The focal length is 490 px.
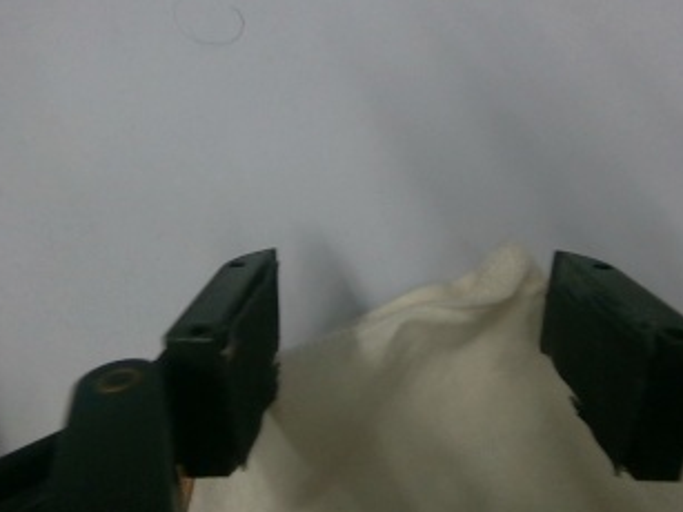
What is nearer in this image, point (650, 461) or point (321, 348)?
point (650, 461)

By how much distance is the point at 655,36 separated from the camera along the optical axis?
0.130 m

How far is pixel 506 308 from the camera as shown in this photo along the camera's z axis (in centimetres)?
10.9

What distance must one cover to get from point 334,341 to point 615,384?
59mm

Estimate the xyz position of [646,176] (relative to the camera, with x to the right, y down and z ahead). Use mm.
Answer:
(77, -20, 118)

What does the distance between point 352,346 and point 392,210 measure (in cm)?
3.7

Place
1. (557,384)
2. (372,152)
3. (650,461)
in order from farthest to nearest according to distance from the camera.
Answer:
(372,152), (557,384), (650,461)

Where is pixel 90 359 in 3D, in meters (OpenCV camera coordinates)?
(-0.062, 0.026, 0.122)

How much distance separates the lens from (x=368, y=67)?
13.8cm

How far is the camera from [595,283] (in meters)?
0.077

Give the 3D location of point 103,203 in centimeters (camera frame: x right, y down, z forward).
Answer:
(-6.5, -1.4, 13.5)

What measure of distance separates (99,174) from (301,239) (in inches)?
2.43

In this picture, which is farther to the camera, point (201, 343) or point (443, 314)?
point (443, 314)

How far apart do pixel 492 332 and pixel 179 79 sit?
11.4 cm

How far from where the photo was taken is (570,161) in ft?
0.401

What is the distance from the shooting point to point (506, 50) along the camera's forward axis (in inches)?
5.30

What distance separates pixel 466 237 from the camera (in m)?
0.119

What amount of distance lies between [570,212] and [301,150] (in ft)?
0.235

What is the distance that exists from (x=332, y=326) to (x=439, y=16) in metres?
0.096

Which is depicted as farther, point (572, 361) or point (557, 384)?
point (557, 384)

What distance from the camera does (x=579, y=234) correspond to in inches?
4.56

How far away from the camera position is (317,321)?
117mm

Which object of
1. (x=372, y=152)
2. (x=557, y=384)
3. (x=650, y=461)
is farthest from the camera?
(x=372, y=152)
